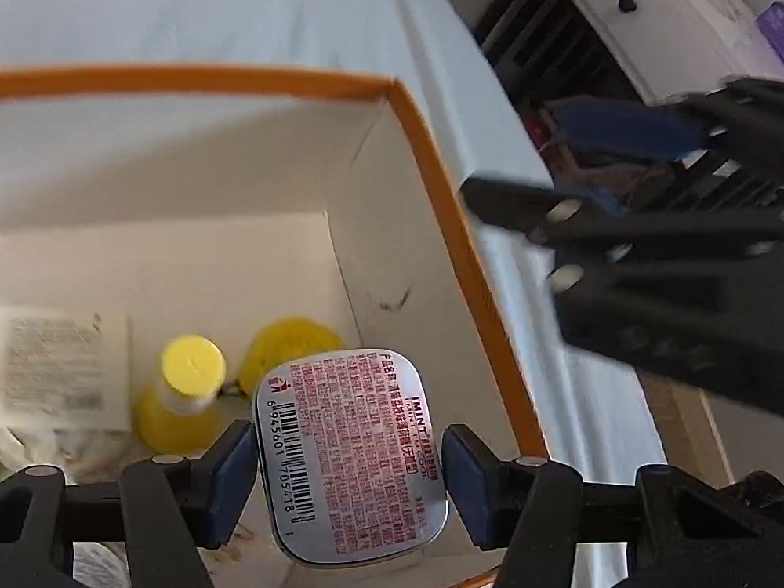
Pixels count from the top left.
Is the paper packet near (56, 354) less or more of a hazard to an arm working on the left side of the view than to one on the right?
more
Starting at the paper packet near (56, 354) and applying the offset to the yellow-capped bottle near (189, 393) twice, on which side of the yellow-capped bottle near (189, 393) do you land, left or right?
right
